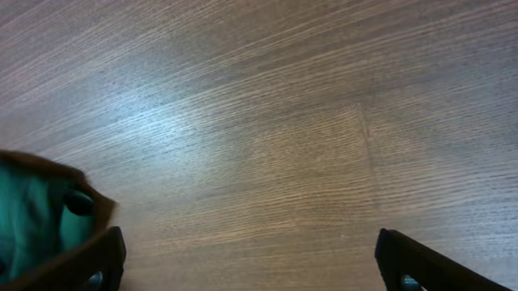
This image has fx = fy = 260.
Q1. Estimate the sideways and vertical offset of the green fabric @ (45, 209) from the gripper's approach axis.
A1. 0.241 m to the left and 0.119 m down

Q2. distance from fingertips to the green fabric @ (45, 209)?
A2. Around 0.316 m

